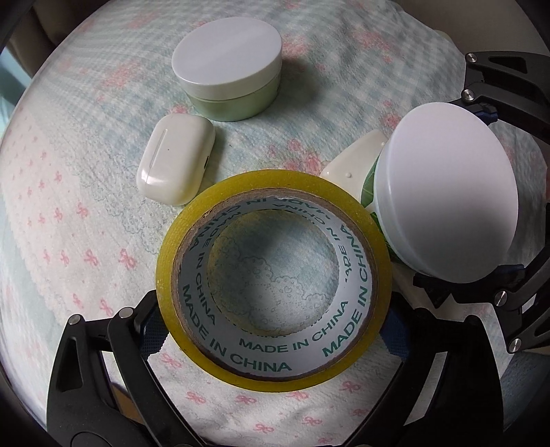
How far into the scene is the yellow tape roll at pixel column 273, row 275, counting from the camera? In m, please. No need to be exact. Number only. 0.11
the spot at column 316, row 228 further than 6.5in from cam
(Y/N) N.
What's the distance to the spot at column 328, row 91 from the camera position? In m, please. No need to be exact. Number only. 0.14
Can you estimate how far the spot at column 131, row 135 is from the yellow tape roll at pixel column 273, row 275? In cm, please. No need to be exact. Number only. 13
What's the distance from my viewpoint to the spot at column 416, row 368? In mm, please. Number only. 42
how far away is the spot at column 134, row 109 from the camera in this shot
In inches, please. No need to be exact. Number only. 5
